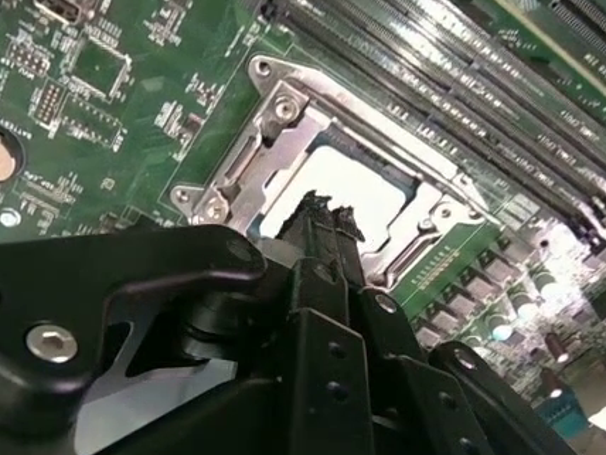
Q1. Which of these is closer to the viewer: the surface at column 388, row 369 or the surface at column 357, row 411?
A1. The surface at column 357, row 411

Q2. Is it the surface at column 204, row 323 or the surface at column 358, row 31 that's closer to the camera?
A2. The surface at column 204, row 323

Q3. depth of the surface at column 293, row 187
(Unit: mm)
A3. 198 mm

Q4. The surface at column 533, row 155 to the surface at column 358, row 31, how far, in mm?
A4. 74 mm

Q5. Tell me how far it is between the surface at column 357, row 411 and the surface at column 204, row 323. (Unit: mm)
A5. 38 mm

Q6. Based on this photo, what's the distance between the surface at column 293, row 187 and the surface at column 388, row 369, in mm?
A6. 106 mm

